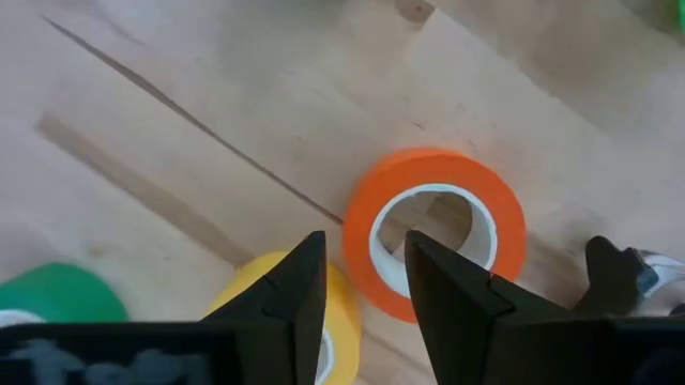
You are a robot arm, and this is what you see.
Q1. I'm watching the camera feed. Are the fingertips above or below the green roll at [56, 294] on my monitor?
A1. above

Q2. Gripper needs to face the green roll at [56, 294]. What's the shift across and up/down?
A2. left 13 centimeters and down 4 centimeters

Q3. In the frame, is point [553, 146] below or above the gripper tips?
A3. above

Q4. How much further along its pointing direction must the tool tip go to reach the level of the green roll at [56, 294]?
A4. approximately 3 centimeters

